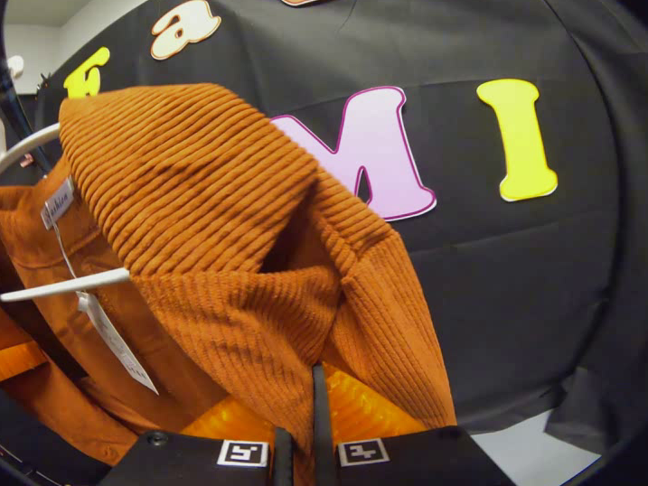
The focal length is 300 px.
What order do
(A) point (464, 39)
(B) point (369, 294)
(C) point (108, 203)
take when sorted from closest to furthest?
(C) point (108, 203)
(B) point (369, 294)
(A) point (464, 39)

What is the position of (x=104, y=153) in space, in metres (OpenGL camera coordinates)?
(-0.068, 0.032, -0.067)

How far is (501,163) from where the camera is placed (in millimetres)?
512

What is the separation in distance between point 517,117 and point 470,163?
0.18 meters

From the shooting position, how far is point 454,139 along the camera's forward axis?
516mm

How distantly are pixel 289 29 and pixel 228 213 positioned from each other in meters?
0.70

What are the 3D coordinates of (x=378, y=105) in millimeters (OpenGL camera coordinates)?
(116, 314, -519)

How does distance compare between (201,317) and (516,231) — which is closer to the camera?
(201,317)

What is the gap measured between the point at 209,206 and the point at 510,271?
692 millimetres

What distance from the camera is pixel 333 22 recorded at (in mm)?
482

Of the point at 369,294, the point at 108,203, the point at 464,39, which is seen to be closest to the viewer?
the point at 108,203

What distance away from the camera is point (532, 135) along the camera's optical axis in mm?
476

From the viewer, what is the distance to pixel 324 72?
52.3cm

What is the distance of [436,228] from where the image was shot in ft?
1.88

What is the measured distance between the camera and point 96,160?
0.07 m

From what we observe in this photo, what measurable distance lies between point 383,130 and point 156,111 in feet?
1.74

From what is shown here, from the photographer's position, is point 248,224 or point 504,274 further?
point 504,274

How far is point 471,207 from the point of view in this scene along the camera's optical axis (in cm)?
54.9

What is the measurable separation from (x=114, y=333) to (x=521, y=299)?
780 millimetres

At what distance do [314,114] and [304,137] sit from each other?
6.2cm

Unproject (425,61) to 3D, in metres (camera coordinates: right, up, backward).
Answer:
(0.230, 0.436, -0.480)

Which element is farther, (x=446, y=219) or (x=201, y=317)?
(x=446, y=219)

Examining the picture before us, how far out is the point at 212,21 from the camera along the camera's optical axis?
50.7 centimetres
